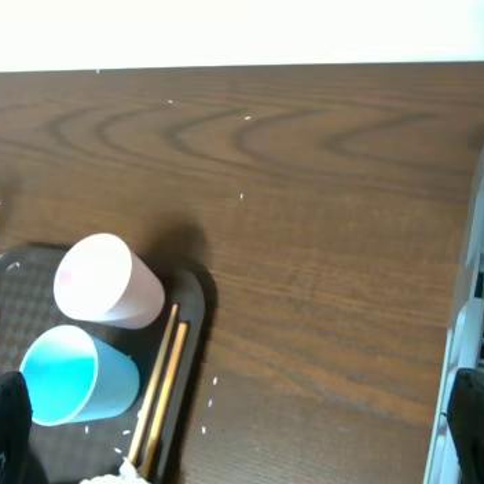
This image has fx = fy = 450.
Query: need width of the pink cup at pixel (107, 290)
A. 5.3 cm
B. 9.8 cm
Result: B. 9.8 cm
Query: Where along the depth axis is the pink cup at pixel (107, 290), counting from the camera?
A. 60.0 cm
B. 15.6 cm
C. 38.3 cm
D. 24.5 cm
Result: C. 38.3 cm
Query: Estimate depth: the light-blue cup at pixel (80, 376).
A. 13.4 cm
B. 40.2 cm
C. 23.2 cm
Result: B. 40.2 cm
